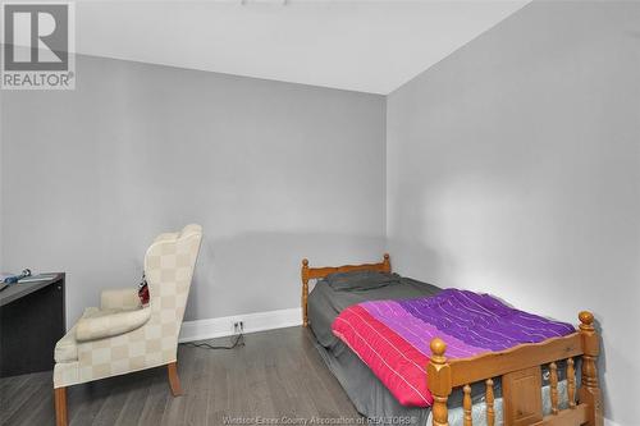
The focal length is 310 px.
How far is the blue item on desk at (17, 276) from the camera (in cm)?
210.2
